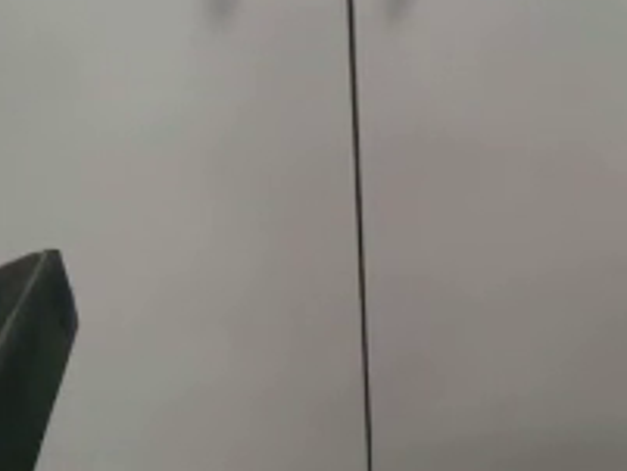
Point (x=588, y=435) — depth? 61.0 cm
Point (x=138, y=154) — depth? 50.9 cm
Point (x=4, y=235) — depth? 54.8 cm
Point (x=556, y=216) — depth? 50.9 cm
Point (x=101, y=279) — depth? 56.4 cm
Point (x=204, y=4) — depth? 46.0 cm
